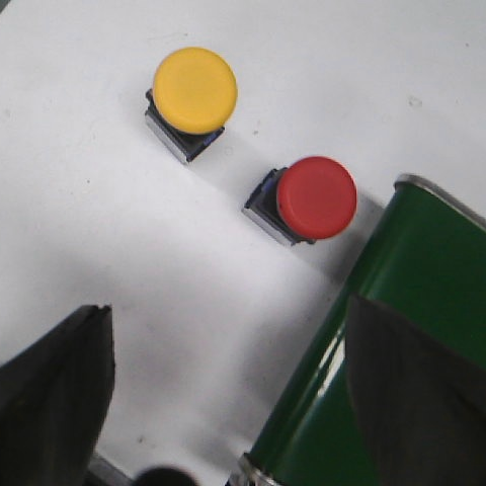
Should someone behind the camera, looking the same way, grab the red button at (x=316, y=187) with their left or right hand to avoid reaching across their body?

Right.

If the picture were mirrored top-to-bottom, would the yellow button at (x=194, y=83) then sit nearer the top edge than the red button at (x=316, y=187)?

No.

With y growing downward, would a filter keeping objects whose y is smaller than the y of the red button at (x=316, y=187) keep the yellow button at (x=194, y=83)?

Yes.

